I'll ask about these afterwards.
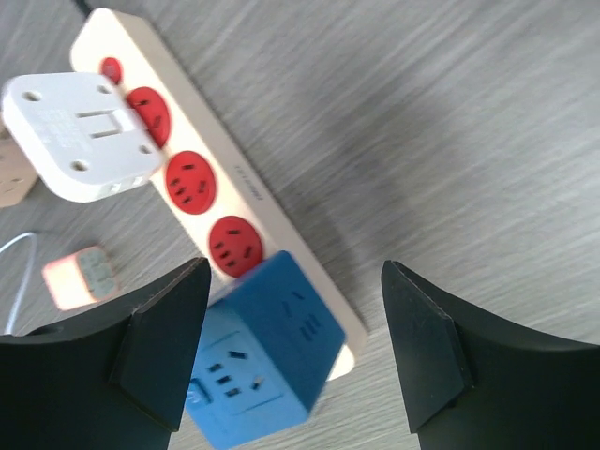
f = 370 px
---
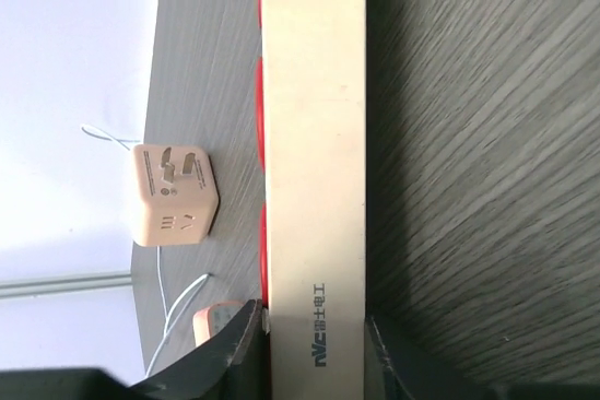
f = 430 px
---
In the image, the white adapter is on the left.
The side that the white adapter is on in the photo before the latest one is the left.
